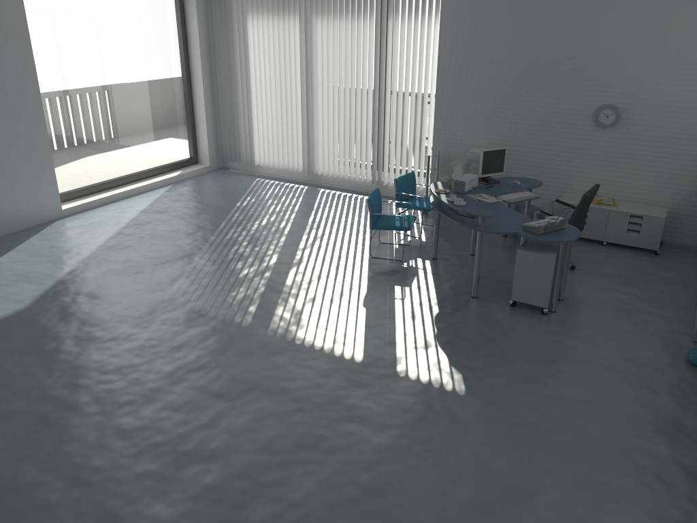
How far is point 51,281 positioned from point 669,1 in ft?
24.4

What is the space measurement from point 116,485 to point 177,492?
0.39 metres

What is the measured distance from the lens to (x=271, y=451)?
13.1ft

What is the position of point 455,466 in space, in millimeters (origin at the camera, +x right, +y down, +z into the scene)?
(687, 1316, 3870)

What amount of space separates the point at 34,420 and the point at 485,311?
3.94 meters

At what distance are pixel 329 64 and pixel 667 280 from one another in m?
5.60

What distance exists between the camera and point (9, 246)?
7.38 metres

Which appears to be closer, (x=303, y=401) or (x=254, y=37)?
(x=303, y=401)

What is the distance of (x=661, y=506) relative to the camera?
11.7ft

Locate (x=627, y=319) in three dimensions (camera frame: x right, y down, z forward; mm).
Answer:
(2641, 551, 5720)

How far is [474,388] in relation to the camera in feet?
15.3

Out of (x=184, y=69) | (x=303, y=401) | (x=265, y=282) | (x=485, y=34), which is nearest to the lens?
(x=303, y=401)

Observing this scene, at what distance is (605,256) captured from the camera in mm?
7185

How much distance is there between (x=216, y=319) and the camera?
567 centimetres

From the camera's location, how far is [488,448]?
13.2 feet

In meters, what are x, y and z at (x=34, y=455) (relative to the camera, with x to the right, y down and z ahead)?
(-2.05, 1.27, 3.95)

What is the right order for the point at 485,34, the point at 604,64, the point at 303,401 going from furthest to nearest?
1. the point at 485,34
2. the point at 604,64
3. the point at 303,401

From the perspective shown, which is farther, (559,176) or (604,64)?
(559,176)

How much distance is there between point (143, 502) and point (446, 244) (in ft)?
16.1

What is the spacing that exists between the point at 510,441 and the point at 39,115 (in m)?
7.05

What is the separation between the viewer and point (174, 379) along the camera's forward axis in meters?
4.75

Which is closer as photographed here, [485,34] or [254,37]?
[485,34]

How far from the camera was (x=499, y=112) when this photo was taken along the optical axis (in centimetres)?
807
